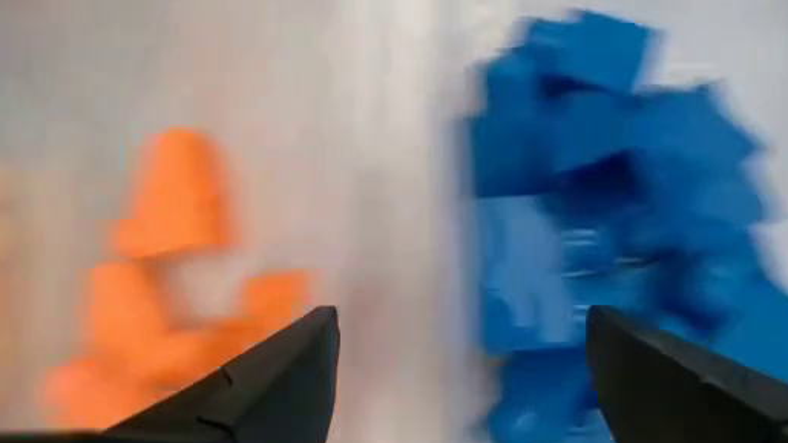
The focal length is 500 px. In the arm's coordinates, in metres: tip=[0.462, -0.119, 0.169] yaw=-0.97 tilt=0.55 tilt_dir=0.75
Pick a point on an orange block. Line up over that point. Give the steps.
Orange block: pixel (177, 221)
Spot straight below the gripper: (459, 335)
Offset right in the image ≈ -0.144 m
Offset up in the image ≈ 0.057 m
Image right, in the arm's axes = (cos(yaw), sin(yaw)) = (cos(-0.97), sin(-0.97)) = (0.565, -0.825)
Image up, in the arm's axes = (-sin(yaw), cos(yaw)) = (0.825, 0.565)
Move = offset right · image right + offset up · image up = -0.144 · (0.565, -0.825) + 0.057 · (0.825, 0.565) = (-0.034, 0.151) m
New position = tip + move = (0.462, -0.119) + (-0.034, 0.151) = (0.428, 0.032) m
Distance to move = √((-0.034)² + 0.151²) = 0.155 m
Lined up before moving (within 0.02 m)? 0.155 ≥ 0.02, so no
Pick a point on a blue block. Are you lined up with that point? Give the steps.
Blue block: pixel (773, 336)
Spot straight below the gripper: (459, 335)
Offset right in the image ≈ 0.129 m
Offset up in the image ≈ 0.000 m
Image right, in the arm's axes = (cos(yaw), sin(yaw)) = (cos(-0.97), sin(-0.97)) = (0.565, -0.825)
Image up, in the arm's axes = (-sin(yaw), cos(yaw)) = (0.825, 0.565)
Move = offset right · image right + offset up · image up = 0.129 · (0.565, -0.825) + 0.000 · (0.825, 0.565) = (0.073, -0.106) m
New position = tip + move = (0.462, -0.119) + (0.073, -0.106) = (0.535, -0.225) m
Distance to move = √(0.073² + (-0.106)²) = 0.129 m
Lined up (within 0.02 m)? 0.129 ≥ 0.02, so no
